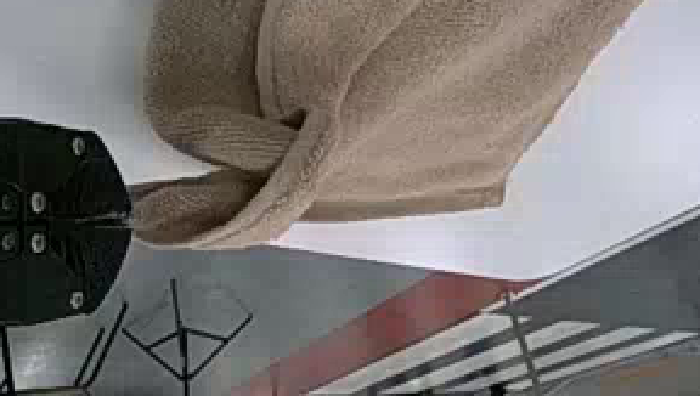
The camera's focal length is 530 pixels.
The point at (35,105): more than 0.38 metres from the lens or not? no
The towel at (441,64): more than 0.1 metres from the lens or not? yes
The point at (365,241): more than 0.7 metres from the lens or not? no
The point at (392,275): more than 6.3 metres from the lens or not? no
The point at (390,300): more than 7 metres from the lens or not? no
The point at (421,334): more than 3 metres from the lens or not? yes
